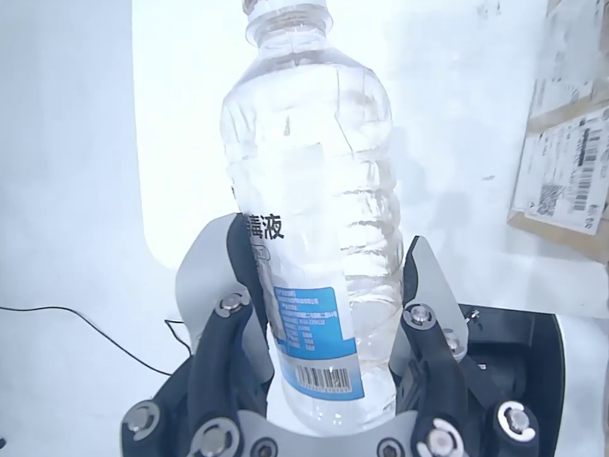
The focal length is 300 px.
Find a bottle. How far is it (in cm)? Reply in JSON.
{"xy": [306, 117], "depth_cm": 8.9}
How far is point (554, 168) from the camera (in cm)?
25.0
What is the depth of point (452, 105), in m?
0.32
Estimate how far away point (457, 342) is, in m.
0.09
